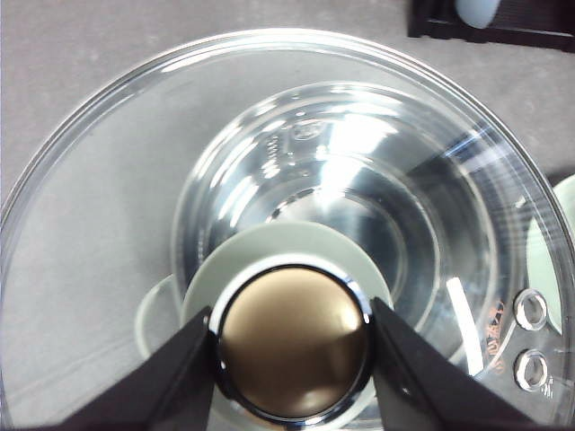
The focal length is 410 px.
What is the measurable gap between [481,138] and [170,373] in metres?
0.16

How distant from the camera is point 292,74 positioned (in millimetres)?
461

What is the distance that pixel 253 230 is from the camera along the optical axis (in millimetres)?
128

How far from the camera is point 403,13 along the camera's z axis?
1.621 feet

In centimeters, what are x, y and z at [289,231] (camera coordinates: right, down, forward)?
(-0.3, 0.5, 12.6)

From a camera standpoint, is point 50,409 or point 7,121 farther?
point 7,121

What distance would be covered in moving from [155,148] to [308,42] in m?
0.31

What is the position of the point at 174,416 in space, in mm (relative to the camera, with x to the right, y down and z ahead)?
(-21, 35, 70)

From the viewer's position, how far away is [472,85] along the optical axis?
0.47 metres

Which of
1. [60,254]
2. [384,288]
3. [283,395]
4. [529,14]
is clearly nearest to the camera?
[283,395]

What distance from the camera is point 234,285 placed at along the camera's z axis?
0.11 m

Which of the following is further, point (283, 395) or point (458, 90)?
point (458, 90)

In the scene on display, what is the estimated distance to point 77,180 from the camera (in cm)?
42.5

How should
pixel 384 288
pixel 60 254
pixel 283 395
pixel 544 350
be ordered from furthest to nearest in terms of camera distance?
pixel 60 254 → pixel 544 350 → pixel 384 288 → pixel 283 395

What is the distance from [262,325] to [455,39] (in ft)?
1.62

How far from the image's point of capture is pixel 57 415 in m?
0.37

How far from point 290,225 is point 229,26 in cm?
42.1

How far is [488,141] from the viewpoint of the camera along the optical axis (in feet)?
0.59

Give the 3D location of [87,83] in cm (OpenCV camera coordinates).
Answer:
(-23.3, -14.4, 45.3)

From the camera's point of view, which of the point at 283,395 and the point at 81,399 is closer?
the point at 283,395

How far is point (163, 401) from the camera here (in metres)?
0.07

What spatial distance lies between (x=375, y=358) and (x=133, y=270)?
36.5 cm
